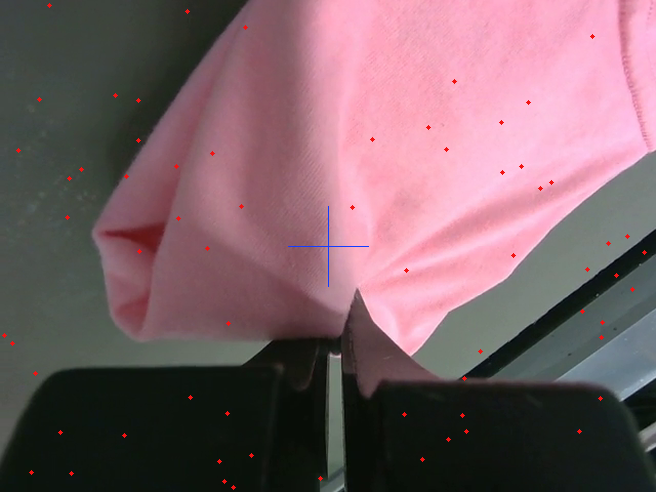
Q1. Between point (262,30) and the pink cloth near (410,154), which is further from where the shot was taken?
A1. the pink cloth near (410,154)

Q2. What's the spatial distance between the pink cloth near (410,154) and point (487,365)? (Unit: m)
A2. approximately 0.24 metres

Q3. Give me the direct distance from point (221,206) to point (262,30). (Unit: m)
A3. approximately 0.04 metres

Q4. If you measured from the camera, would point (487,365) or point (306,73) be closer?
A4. point (306,73)

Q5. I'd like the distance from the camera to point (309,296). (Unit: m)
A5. approximately 0.10 metres

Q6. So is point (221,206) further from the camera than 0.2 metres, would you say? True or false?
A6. false

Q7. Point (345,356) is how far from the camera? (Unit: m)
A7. approximately 0.09 metres

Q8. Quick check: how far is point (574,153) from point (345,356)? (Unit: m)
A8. approximately 0.13 metres

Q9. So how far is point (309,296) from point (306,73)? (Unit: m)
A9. approximately 0.05 metres

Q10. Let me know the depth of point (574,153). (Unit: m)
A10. approximately 0.16 metres

